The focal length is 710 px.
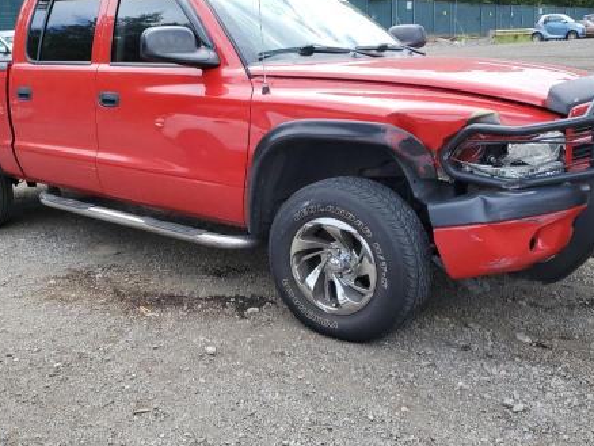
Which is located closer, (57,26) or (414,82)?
(414,82)

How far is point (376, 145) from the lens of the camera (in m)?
3.33

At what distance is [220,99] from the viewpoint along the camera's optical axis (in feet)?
12.5

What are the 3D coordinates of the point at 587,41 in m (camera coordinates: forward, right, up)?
(39.83, 15.78, 9.85)

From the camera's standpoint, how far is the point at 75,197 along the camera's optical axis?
5.42m

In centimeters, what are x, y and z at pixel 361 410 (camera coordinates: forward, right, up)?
(301, 27, -80)

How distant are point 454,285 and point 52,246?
2995 millimetres

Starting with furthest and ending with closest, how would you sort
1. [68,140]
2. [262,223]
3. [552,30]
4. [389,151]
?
[552,30] > [68,140] > [262,223] > [389,151]

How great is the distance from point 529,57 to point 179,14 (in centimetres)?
2326

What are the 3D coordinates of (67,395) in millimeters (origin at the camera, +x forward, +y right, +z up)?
(3145, -1045, -783)

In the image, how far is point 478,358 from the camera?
3.46 m

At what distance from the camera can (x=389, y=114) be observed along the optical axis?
10.5 feet

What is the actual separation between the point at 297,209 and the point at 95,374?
127cm

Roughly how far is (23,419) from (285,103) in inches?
75.2

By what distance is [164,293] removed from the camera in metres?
4.32

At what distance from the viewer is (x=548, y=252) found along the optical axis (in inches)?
123

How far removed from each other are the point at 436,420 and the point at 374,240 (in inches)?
33.4

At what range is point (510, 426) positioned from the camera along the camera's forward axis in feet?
9.52

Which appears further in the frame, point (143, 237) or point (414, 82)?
point (143, 237)

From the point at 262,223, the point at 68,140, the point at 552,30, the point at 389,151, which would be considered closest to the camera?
the point at 389,151

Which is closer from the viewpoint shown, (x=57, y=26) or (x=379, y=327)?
(x=379, y=327)

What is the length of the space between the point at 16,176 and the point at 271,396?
3266 mm

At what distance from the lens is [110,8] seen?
451 cm
